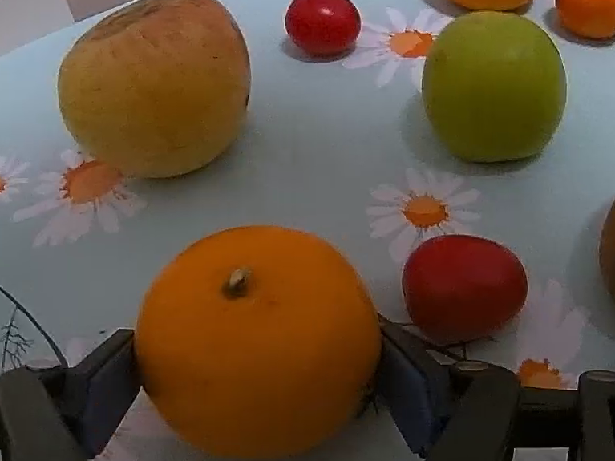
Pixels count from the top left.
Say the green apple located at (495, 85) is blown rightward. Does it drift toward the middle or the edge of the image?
the edge
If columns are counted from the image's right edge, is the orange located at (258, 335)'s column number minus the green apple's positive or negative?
positive
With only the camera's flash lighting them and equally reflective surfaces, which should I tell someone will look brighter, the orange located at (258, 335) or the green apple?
the orange
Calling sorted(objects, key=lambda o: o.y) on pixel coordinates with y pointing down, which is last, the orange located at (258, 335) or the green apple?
the orange
